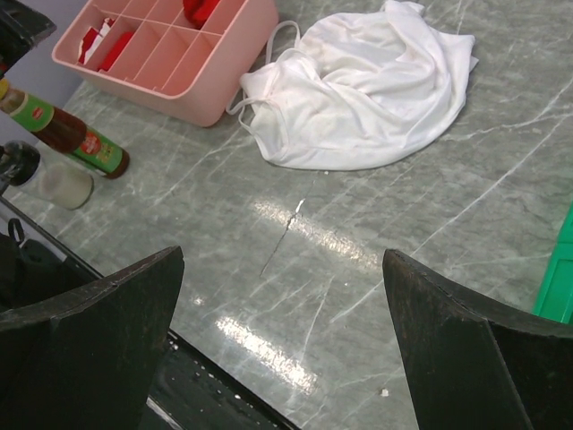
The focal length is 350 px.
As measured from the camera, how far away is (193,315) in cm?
41.8

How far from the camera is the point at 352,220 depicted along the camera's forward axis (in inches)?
15.70

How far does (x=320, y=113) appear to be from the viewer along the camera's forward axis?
43.4 cm

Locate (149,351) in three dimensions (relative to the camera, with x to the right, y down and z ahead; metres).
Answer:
(-0.048, 0.046, 0.117)

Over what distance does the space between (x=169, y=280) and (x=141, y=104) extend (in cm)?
49.7

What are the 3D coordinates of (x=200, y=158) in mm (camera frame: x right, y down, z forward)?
(-131, -78, 496)

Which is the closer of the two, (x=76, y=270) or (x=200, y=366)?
(x=200, y=366)

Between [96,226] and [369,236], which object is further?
[96,226]

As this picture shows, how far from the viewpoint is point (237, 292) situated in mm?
411

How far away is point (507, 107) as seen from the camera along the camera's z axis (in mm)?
391

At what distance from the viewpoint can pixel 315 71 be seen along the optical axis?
17.81 inches

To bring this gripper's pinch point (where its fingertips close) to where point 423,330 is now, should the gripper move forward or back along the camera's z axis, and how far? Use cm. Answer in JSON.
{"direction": "back", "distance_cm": 4.7}

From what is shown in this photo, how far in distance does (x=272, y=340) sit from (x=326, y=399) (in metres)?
0.080

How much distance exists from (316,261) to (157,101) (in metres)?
0.306

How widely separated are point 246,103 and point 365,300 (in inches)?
12.13

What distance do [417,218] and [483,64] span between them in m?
0.210

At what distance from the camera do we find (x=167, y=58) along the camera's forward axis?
0.517 meters

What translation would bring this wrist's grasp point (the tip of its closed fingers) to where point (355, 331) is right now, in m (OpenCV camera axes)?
(0.069, 0.102, 0.208)

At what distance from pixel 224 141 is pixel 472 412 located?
462 mm

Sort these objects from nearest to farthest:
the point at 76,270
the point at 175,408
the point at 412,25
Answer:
the point at 175,408
the point at 412,25
the point at 76,270

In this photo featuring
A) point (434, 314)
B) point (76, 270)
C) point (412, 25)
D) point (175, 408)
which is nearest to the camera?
point (434, 314)

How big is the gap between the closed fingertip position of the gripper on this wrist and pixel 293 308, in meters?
0.251

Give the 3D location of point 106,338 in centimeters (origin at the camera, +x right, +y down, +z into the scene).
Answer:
(-4.9, 3.3, 9.2)

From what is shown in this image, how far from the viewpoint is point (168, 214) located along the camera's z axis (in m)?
0.479

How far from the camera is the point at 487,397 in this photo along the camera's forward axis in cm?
6.8

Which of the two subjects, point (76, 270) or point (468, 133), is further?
point (76, 270)

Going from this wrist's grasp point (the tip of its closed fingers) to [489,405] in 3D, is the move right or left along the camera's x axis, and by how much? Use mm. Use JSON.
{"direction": "right", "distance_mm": 44}
